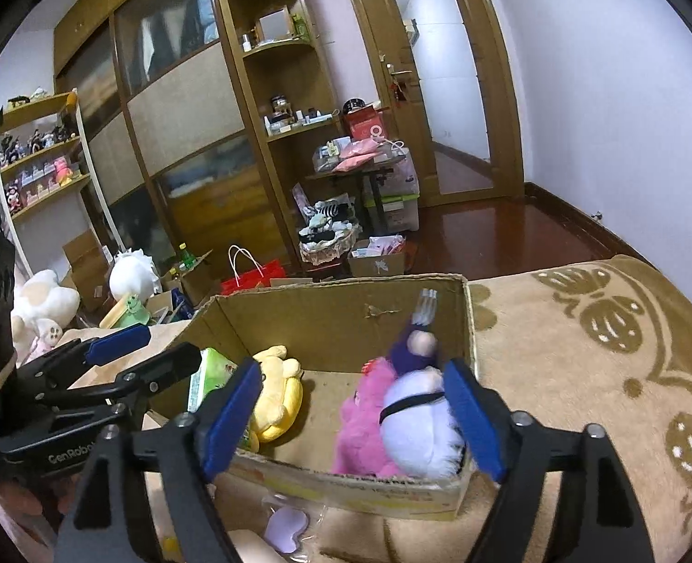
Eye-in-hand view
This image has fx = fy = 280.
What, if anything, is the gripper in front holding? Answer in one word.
Nothing

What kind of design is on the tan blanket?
Brown butterfly-like shapes with spots

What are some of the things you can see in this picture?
Cardboard box, plush toys, shelves, door, blanket

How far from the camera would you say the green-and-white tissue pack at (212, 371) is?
0.196 m.

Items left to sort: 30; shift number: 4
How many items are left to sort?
There are 30 items left to sort.

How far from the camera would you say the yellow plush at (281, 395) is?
0.233 m.

